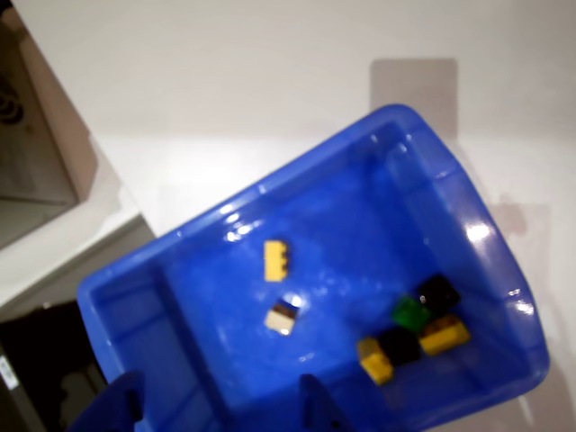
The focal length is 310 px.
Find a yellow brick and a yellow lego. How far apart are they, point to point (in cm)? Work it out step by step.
Yellow brick: pixel (274, 247), depth ≈ 22.6 cm
Yellow lego: pixel (374, 362), depth ≈ 20.3 cm
Difference across the image ≈ 9.7 cm
Depth difference = 22.6 − 20.3 = 2.3 cm
Straight-line distance = √(difference across the image² + depth difference²) = √(9.7² + 2.3²) = 10.0 cm
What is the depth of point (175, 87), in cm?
24.9
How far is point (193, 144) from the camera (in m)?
0.25
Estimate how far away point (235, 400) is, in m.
0.25
